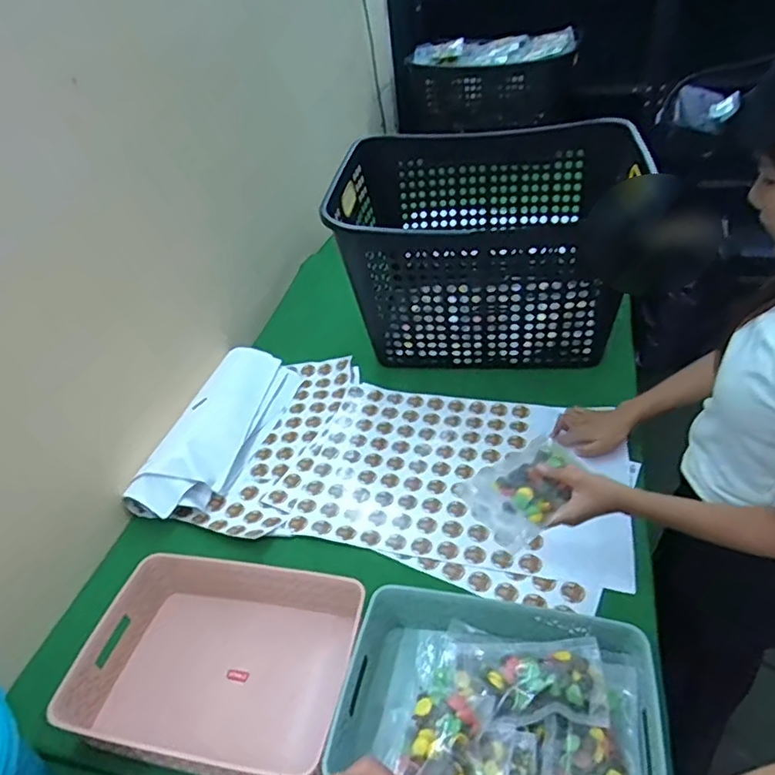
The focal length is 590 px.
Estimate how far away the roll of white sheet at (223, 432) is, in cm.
105.7
